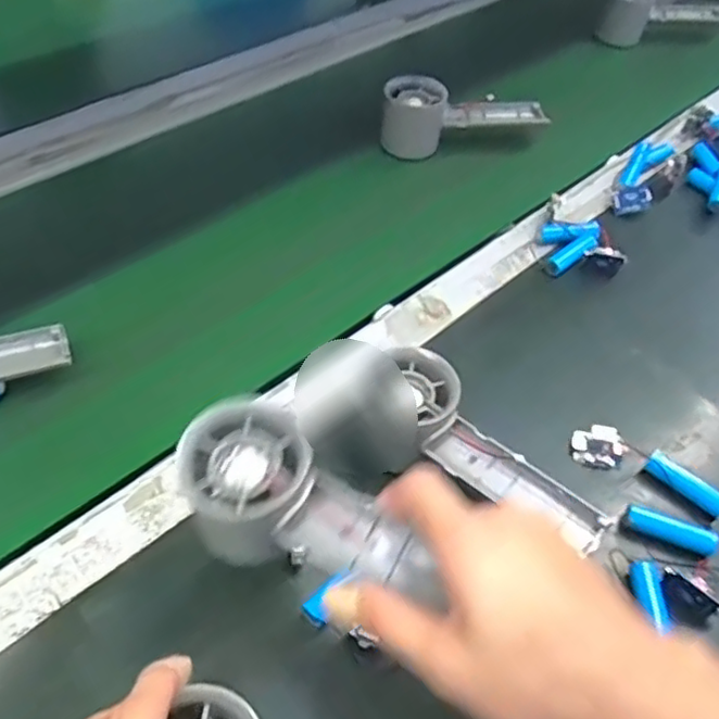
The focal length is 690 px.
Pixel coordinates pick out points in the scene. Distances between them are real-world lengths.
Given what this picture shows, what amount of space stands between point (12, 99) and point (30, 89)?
0.105 feet

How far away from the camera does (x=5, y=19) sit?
3.264 ft

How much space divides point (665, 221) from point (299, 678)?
0.474 m

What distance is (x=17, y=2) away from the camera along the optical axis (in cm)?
98.8

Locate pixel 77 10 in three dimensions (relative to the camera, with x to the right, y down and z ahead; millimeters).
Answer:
(-420, -520, 1024)

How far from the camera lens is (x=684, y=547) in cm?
39.0

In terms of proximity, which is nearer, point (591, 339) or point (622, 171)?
point (591, 339)

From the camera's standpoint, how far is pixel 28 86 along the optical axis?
107.8 cm

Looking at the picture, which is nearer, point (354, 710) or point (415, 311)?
point (354, 710)

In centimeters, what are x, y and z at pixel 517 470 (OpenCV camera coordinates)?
(9.0, 6.4, 39.4)

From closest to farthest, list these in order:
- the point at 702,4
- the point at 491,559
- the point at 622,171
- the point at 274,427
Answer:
the point at 491,559, the point at 274,427, the point at 622,171, the point at 702,4

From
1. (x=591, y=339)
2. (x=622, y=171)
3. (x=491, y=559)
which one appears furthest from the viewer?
(x=622, y=171)

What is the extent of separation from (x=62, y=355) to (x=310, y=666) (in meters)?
0.243

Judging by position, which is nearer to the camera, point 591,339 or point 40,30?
point 591,339

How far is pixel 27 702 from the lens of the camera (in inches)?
12.98

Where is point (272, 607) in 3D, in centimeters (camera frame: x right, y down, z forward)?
(-4.5, 12.9, 35.7)

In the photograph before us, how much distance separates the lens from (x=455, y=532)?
268 mm

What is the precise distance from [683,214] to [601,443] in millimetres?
274

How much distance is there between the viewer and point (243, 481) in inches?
11.98

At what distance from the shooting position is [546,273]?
21.06 inches

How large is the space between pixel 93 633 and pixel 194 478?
0.123 m

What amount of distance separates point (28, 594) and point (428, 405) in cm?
23.6

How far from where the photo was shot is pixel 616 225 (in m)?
0.584
